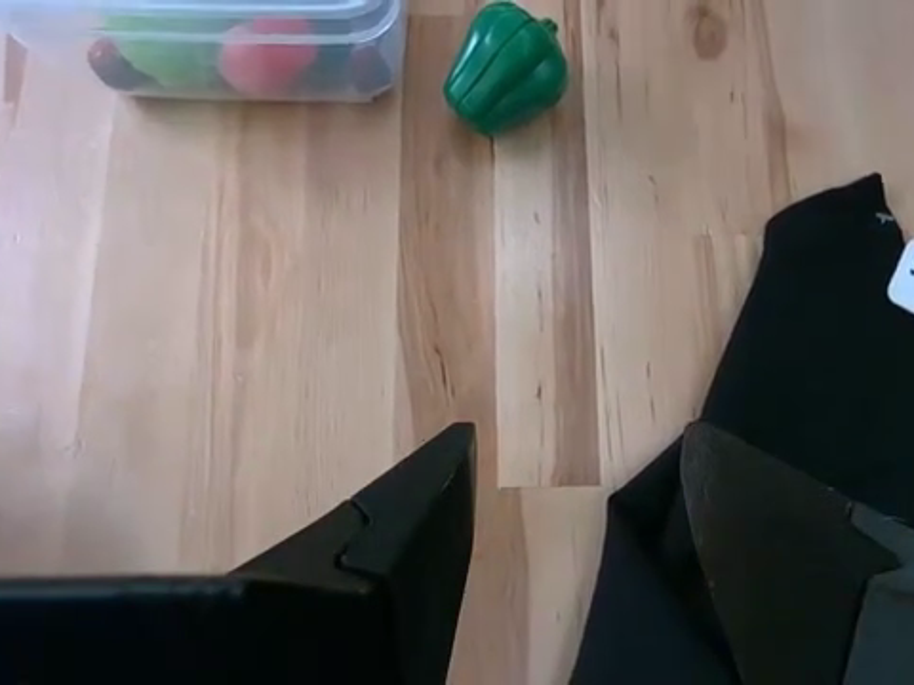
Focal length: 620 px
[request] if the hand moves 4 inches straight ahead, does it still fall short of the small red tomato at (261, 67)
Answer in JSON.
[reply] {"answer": true}
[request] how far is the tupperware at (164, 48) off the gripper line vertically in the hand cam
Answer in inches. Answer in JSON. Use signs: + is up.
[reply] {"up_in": 3.4}
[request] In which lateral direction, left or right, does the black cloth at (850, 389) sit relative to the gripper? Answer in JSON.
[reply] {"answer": "right"}
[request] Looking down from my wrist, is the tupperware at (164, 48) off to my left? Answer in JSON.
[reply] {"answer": true}
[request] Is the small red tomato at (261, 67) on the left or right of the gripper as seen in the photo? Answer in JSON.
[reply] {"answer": "left"}
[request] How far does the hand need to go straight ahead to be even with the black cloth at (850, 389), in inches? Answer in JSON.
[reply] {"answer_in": 5.8}
